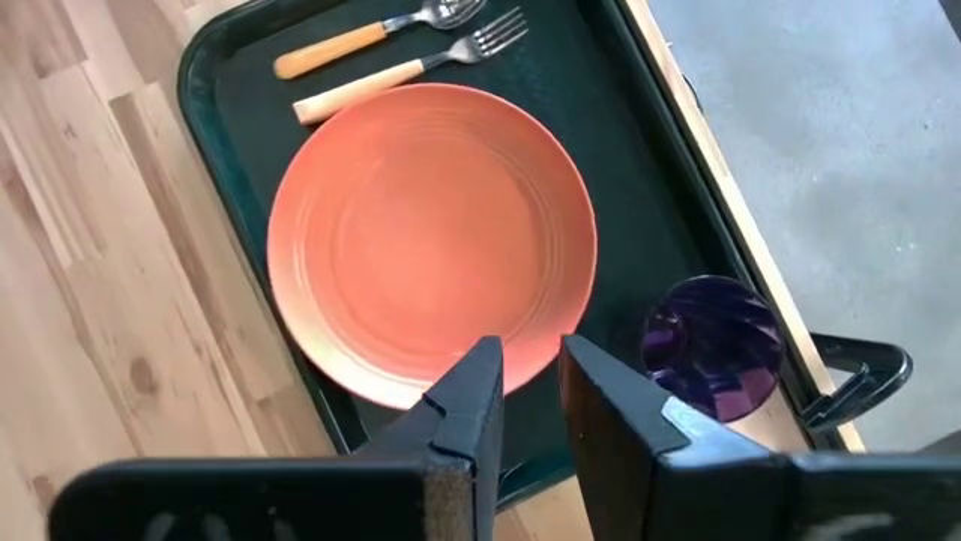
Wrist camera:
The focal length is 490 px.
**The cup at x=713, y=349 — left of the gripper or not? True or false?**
False

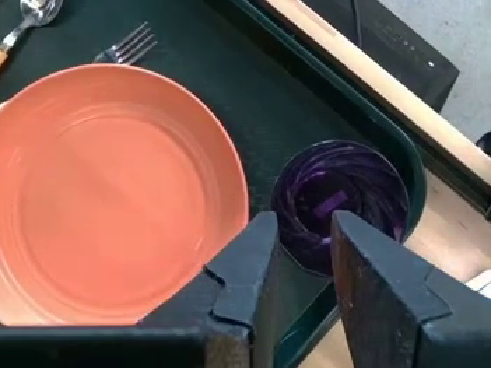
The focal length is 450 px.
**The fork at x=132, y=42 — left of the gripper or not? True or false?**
True

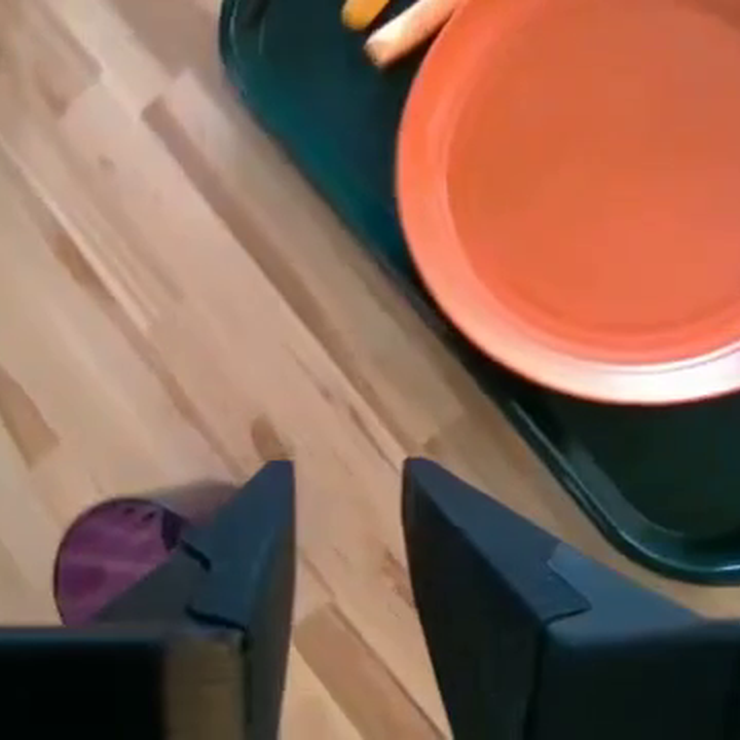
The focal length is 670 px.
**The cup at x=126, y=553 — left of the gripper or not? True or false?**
True

